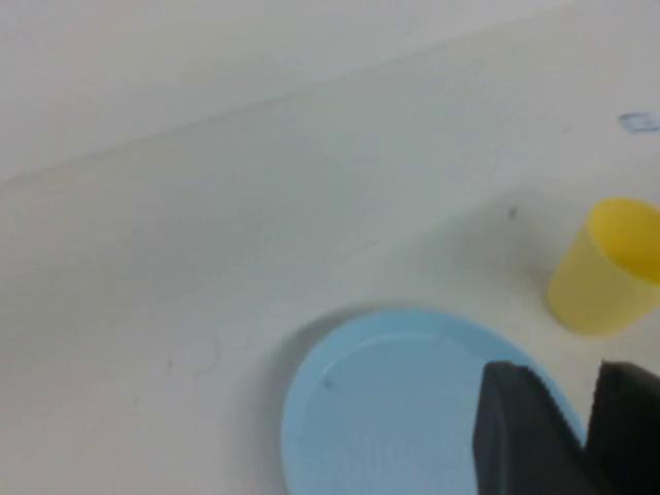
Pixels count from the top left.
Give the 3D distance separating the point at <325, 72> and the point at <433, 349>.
291 mm

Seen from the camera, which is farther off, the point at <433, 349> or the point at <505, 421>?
the point at <433, 349>

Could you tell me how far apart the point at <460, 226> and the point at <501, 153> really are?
105 mm

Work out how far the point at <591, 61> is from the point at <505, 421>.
670 mm

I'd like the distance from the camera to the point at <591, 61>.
671 mm

